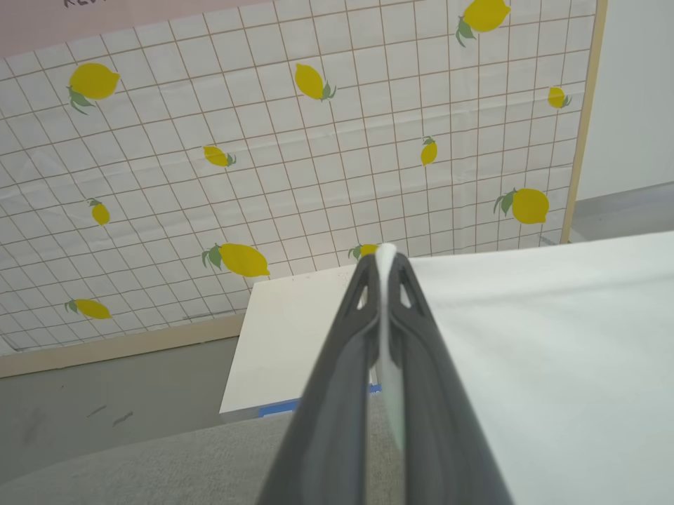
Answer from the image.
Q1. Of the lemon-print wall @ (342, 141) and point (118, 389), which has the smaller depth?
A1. The lemon-print wall @ (342, 141) is nearer.

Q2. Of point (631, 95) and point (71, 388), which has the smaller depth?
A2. Point (631, 95) is nearer.

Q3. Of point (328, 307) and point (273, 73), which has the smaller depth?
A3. Point (273, 73) is nearer.

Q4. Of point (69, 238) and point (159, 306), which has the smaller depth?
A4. Point (69, 238) is nearer.

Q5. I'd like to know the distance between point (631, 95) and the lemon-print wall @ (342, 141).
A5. Approximately 67.7 centimetres.

